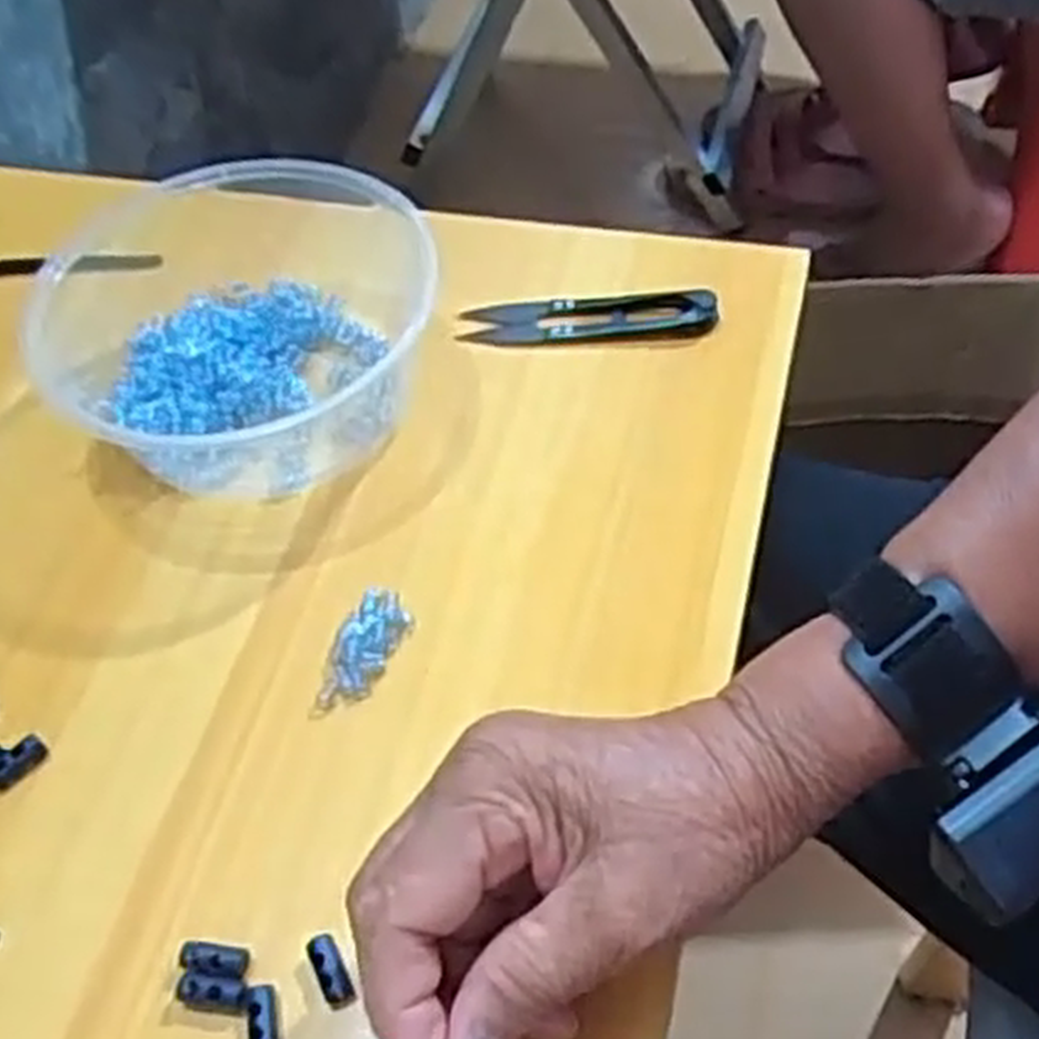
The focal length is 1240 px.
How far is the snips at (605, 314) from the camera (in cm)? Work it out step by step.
Edges: (464, 328), (720, 312)
True span ≈ 10.4 cm
Span in the image = sqrt((720 - 464)^2 + (328 - 312)^2) = 256 px
Depth = focal length * true span / span in the image = 1240 * 10.4 / 256 = 50.4 cm
